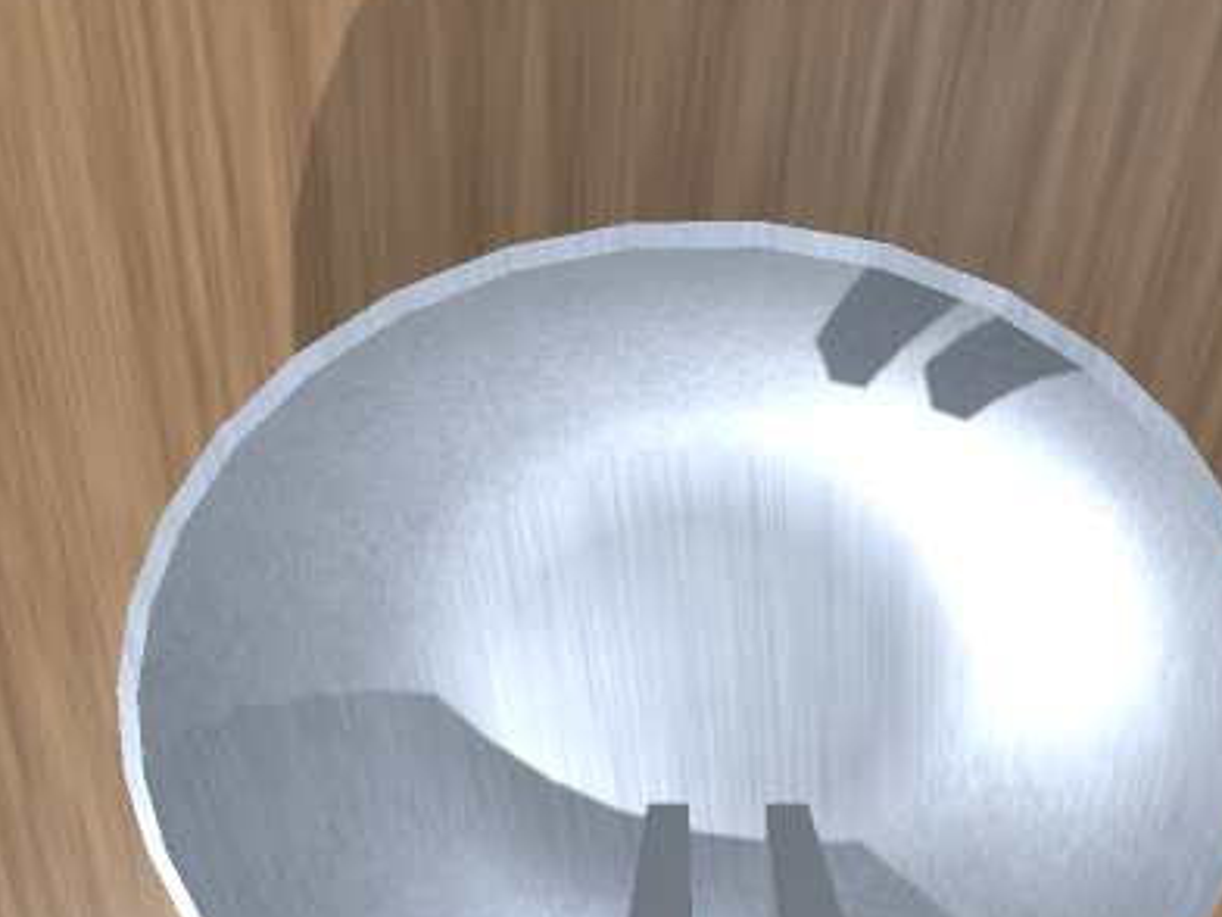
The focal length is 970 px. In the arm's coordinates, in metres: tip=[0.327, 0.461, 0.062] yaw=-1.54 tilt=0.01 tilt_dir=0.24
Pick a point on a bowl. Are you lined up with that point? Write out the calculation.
Bowl: at (712, 631)
Where the gripper would land: (713, 664)
Error right in the image ≈ 0.000 m
Error up in the image ≈ 0.007 m
Image right, in the arm's axes = (cos(yaw), sin(yaw)) = (cos(-1.54), sin(-1.54)) = (0.031, -1.000)
Image up, in the arm's axes = (-sin(yaw), cos(yaw)) = (1.000, 0.031)
Move = error right × image right + error up × image up = 0.000 × (0.031, -1.000) + 0.007 × (1.000, 0.031) = (0.007, 0.000) m
Goal = tip + move = (0.327, 0.461) + (0.007, 0.000) = (0.334, 0.461) m
Distance to move = √(0.007² + 0.000²) = 0.007 m
Lined up (within 0.02 m)? 0.007 < 0.02, so yes
